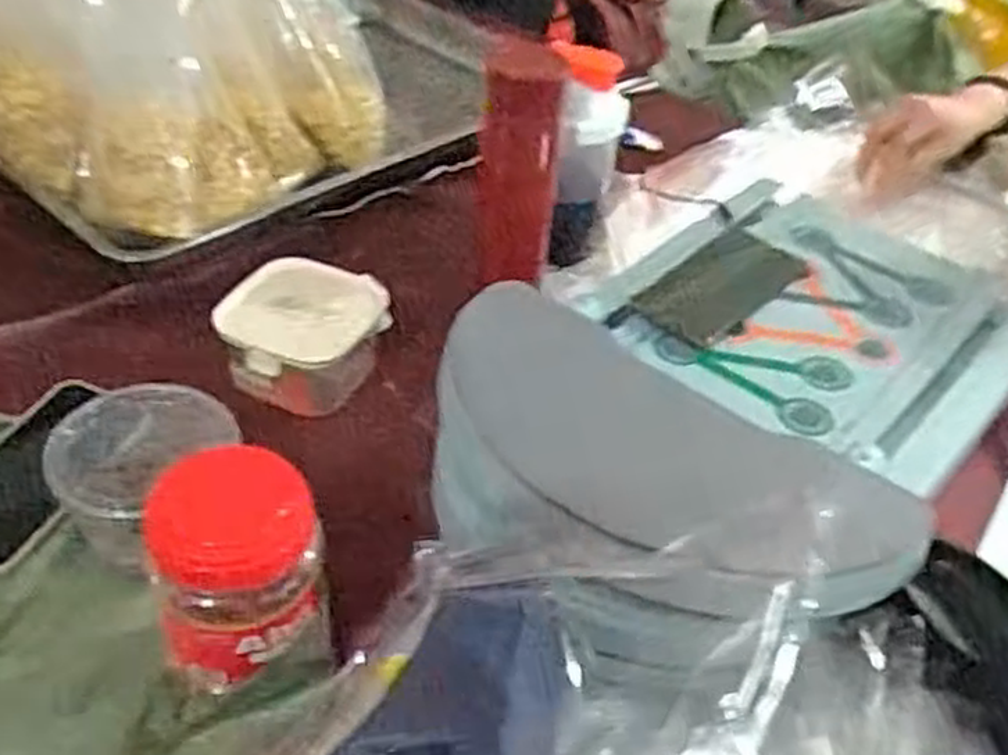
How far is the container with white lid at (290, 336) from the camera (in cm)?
81.4
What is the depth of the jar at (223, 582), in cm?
58.5
